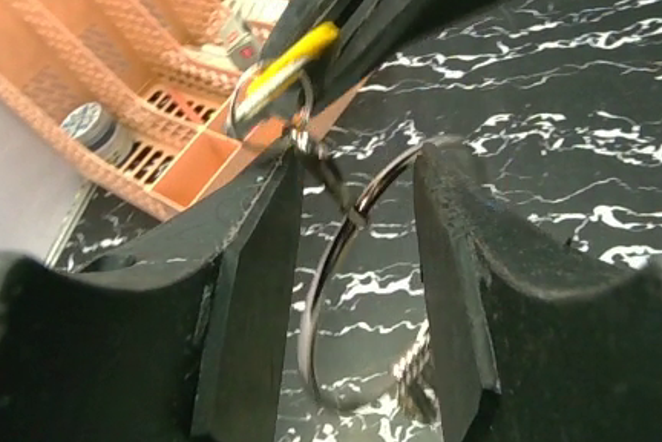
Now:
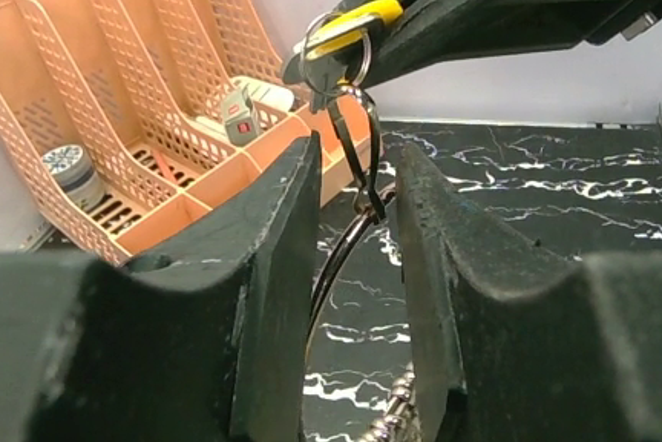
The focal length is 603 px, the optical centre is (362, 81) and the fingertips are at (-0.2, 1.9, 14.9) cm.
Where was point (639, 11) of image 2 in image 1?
out of view
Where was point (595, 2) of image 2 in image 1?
out of view
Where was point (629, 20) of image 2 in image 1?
out of view
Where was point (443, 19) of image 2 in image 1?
[384, 31]
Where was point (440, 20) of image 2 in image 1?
[381, 33]
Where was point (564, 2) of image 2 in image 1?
out of view
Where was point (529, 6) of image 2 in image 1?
out of view
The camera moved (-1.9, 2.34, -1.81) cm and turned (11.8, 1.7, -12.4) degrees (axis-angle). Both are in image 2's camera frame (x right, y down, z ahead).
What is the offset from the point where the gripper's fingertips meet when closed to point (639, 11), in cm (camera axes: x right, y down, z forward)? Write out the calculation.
In image 1: out of view, so can't triangulate
Depth by eye ≈ 15.0 cm
Right of the camera = (x − centre x) × depth / focal length = (639 − 362) × 15.0 / 603 = 6.9 cm
Down from the camera = (y − centre y) × depth / focal length = (11 − 81) × 15.0 / 603 = -1.7 cm
Offset = (right, down, depth) − fingertips = (6.9, -1.7, 15.0) − (-0.2, 1.9, 14.9) = (7.1, -3.6, 0.1) cm
If I closed now, would that point be between the fingertips? no
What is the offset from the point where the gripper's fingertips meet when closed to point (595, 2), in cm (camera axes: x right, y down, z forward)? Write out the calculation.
In image 1: out of view, so can't triangulate
Depth by eye ≈ 14.1 cm
Right of the camera = (x − centre x) × depth / focal length = (595 − 362) × 14.1 / 603 = 5.4 cm
Down from the camera = (y − centre y) × depth / focal length = (2 − 81) × 14.1 / 603 = -1.8 cm
Offset = (right, down, depth) − fingertips = (5.4, -1.8, 14.1) − (-0.2, 1.9, 14.9) = (5.6, -3.7, -0.8) cm
If I closed now, would that point be between the fingertips? no
